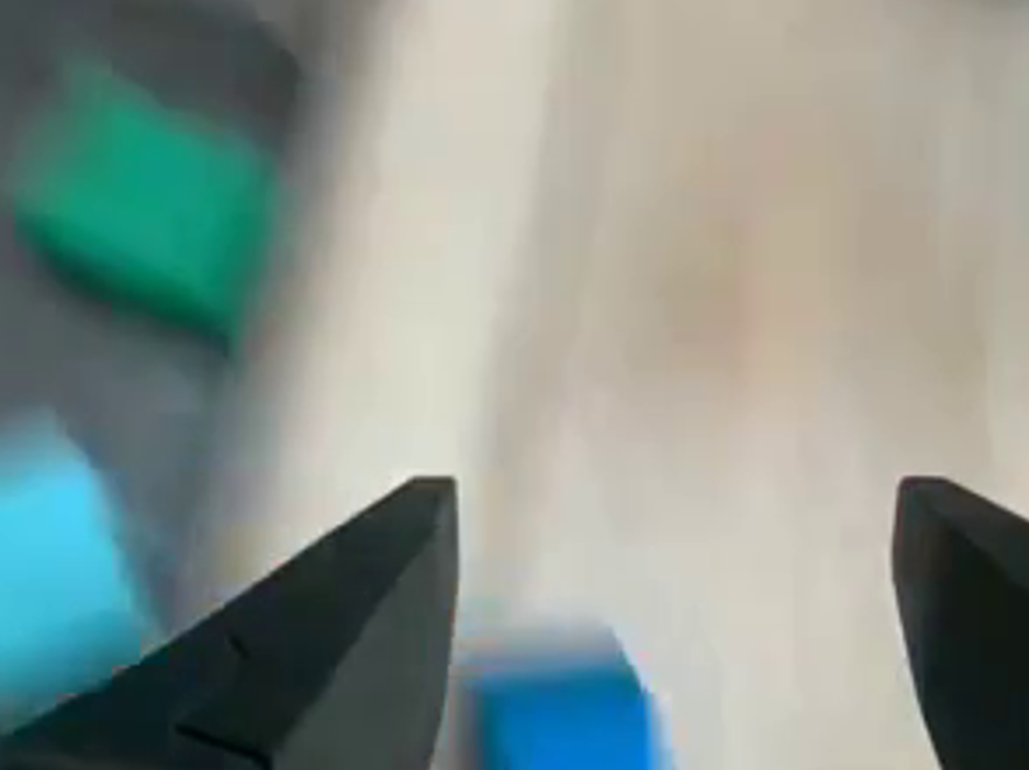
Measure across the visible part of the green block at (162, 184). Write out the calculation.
True size ~ 3.8 cm
Edge pixels: (107, 295), (196, 117)
Size in the image = sqrt((196 - 107)**2 + (295 - 117)**2) = 199 px
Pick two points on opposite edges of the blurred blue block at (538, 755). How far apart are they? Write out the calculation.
True size ~ 3.7 cm
Edge pixels: (466, 762), (665, 744)
Size in the image = sqrt((665 - 466)**2 + (762 - 744)**2) = 200 px
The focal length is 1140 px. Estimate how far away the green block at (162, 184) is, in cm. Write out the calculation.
Distance from the camera = focal length * true size / size in the image = 1140 * 3.8 / 199 = 21.8 cm
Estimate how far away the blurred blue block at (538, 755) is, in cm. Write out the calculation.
Distance from the camera = focal length * true size / size in the image = 1140 * 3.7 / 200 = 21.1 cm
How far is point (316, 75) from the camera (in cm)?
24.5
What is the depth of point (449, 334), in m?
0.24
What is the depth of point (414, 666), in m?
0.09
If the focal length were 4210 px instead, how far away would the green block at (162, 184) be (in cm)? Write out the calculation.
Distance from the camera = focal length * true size / size in the image = 4210 * 3.8 / 199 = 80.4 cm
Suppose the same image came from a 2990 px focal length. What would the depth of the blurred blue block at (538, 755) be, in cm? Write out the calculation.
Distance from the camera = focal length * true size / size in the image = 2990 * 3.7 / 200 = 55.3 cm
